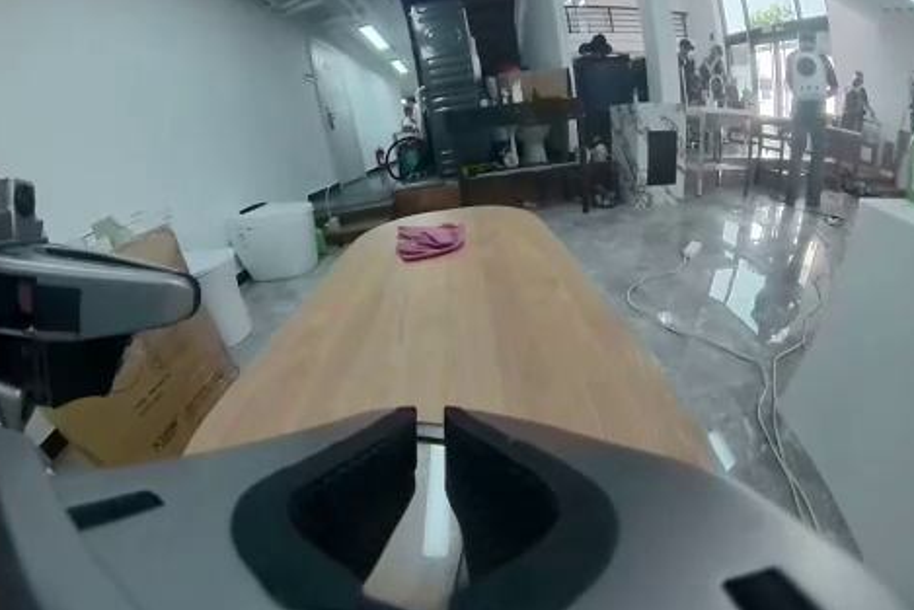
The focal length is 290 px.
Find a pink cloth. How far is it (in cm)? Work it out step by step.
Location: (433, 242)
Opposite edges: (396, 245), (462, 239)
Apparent size = sqrt((462 - 396)^2 + (245 - 239)^2) = 66 px
Actual size ≈ 14.5 cm
Depth = focal length * actual size / apparent size = 290 * 14.5 / 66 = 63.7 cm
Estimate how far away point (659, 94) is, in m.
1.895
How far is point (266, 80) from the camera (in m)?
2.284
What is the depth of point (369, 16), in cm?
321.9
